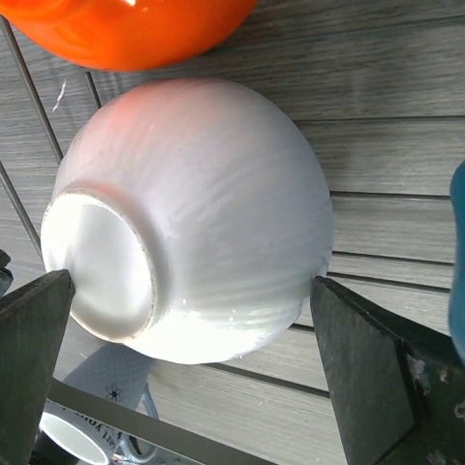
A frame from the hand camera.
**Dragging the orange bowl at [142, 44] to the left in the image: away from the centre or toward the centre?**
away from the centre

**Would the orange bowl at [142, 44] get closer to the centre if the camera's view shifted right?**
no

